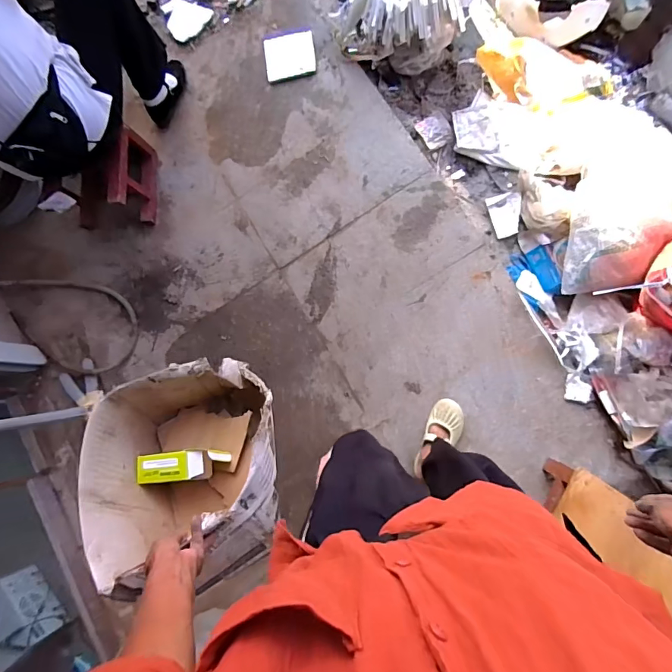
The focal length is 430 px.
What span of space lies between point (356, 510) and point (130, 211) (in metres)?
1.329

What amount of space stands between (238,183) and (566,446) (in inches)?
51.30

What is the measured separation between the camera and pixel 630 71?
164.5cm

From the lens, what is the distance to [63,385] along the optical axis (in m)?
1.448

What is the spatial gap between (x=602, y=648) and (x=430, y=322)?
1122mm

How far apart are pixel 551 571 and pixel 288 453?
1.101 metres

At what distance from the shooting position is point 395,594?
0.239 meters

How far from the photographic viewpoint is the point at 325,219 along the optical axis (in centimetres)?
139.5

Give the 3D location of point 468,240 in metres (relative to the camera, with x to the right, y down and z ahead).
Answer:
(0.405, -0.292, 1.311)

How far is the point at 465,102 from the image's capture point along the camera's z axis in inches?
57.62

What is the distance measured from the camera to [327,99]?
4.708ft

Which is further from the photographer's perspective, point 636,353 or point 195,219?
point 195,219

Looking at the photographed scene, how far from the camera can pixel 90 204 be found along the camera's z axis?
4.824ft

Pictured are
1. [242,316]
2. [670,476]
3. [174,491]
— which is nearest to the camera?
[174,491]

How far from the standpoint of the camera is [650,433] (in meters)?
1.069

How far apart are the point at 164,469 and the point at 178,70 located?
137.4 centimetres

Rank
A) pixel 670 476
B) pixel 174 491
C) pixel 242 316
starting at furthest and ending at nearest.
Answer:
pixel 242 316 → pixel 670 476 → pixel 174 491

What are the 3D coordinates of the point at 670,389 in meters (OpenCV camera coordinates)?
(0.872, 0.140, 1.095)

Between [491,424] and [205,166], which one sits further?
[205,166]

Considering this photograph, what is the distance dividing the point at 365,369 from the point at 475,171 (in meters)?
0.755

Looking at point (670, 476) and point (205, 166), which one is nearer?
point (670, 476)

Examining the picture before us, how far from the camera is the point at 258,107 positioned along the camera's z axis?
4.821 ft

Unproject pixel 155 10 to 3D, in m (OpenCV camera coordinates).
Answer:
(-0.645, -1.163, 1.586)
